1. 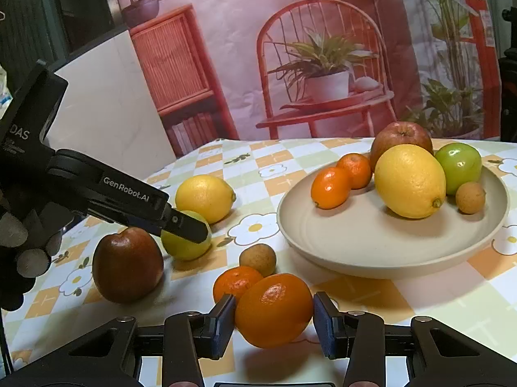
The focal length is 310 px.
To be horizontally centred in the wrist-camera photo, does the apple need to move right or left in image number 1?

left

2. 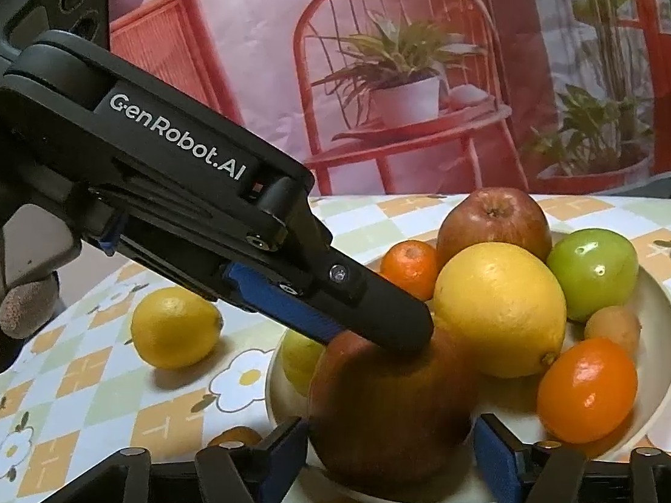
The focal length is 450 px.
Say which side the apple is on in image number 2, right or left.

right

